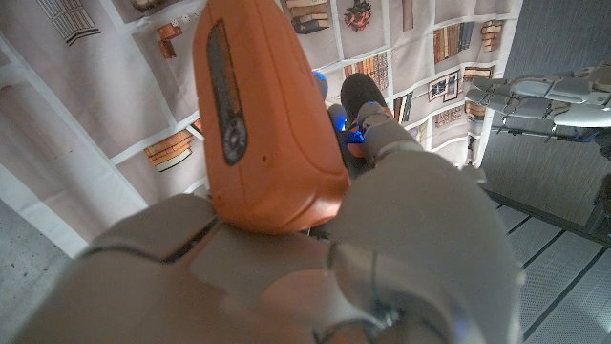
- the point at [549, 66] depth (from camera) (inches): 55.4
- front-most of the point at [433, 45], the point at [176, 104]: point at [176, 104]
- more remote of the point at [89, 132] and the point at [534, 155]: point at [534, 155]
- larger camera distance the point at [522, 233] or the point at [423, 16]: point at [522, 233]
